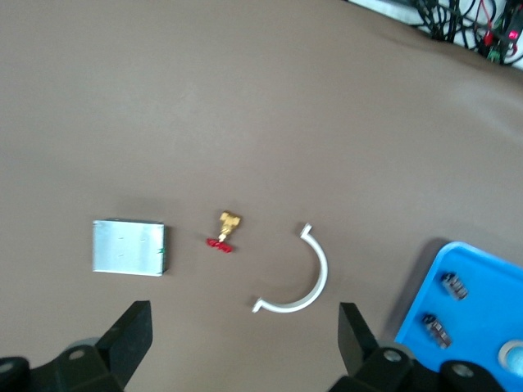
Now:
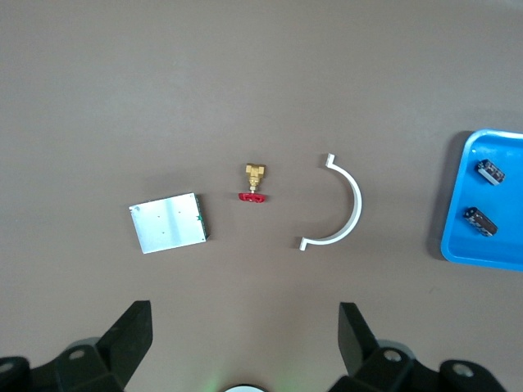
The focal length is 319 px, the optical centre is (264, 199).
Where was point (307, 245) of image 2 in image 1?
[261, 307]
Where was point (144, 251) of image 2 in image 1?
[95, 269]
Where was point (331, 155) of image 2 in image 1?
[308, 226]
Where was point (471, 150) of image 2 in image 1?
[444, 258]
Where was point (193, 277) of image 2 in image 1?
hidden
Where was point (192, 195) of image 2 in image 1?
[161, 226]
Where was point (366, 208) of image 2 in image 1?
[329, 286]
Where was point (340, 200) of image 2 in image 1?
[305, 272]
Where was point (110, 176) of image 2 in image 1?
[85, 183]
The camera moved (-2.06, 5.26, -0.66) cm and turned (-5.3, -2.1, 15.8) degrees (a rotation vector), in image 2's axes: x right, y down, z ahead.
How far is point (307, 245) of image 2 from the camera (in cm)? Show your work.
Match in image 1: (261, 307)
Lens distortion: small
Corrected for the turn = (261, 307) rotated by (5.3, 2.1, -15.8) degrees = (297, 271)
Parallax in y = 271 - 245 = 26 px
Pixels from centre = 271 - 199 = 72 px
Depth = (focal length × move down - pixels from centre × move ahead) / parallax = (319 × 5.26 - 72 × (-0.66)) / 26 = (1677.94 - (-47.52)) / 26 = 1725.46 / 26 = 66.4 cm
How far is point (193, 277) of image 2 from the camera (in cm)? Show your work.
Match in image 1: hidden, so can't triangulate
Estimated depth ≈ 67.3 cm
